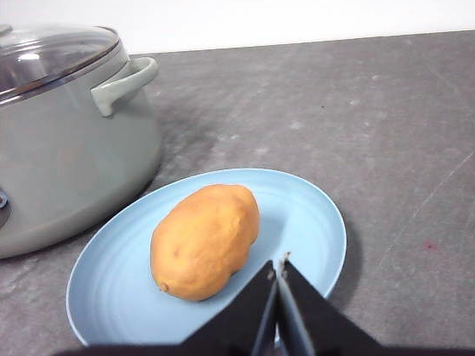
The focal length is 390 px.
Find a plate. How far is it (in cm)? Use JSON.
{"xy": [117, 306], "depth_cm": 27.3}
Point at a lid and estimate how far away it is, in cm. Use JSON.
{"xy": [34, 55], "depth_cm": 41.9}
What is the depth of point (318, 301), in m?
0.100
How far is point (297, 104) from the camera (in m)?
0.516
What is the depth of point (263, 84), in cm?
59.5
